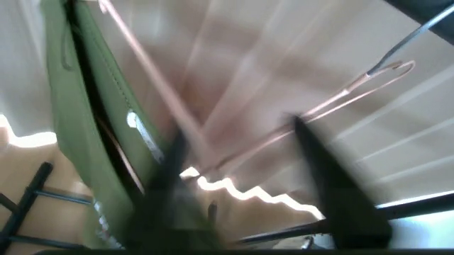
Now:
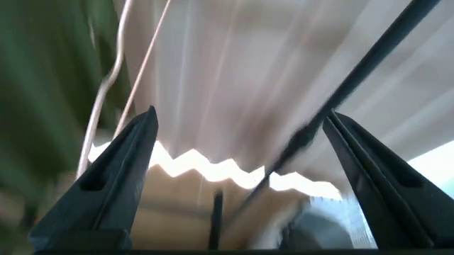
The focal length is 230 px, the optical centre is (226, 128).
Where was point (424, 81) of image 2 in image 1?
[430, 148]
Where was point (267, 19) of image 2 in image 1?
[314, 80]
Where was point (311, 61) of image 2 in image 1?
[340, 118]
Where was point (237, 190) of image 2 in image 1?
[231, 205]
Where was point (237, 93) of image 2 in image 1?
[260, 130]
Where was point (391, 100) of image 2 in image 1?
[396, 156]
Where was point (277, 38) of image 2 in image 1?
[317, 96]
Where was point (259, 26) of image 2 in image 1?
[304, 84]
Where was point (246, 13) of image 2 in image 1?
[296, 72]
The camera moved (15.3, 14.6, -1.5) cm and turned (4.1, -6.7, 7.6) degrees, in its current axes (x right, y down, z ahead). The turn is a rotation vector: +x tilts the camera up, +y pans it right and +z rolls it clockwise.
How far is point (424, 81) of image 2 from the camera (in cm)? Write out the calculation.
In image 1: (430, 148)
Lens distortion: small
With the camera's turn undone = (430, 148) rotated by (-4.1, 6.7, -7.6) degrees = (487, 135)
Shift in x = 487 - 424 = 63 px
Pixels from centre = 487 - 226 = 261 px
Depth = (focal length · move right - pixels from centre · move ahead) / shift = (230 · 15.3 - 261 · (-1.5)) / 63 = (3519 - (-391.5)) / 63 = 3910.5 / 63 = 62.1 cm
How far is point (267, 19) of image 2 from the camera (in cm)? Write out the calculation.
In image 1: (314, 80)
Lens distortion: small
With the camera's turn undone = (314, 80) rotated by (-4.1, 6.7, -7.6) degrees = (338, 82)
Shift in x = 338 - 267 = 71 px
Pixels from centre = 338 - 226 = 112 px
Depth = (focal length · move right - pixels from centre · move ahead) / shift = (230 · 15.3 - 112 · (-1.5)) / 71 = (3519 - (-168)) / 71 = 3687 / 71 = 51.9 cm
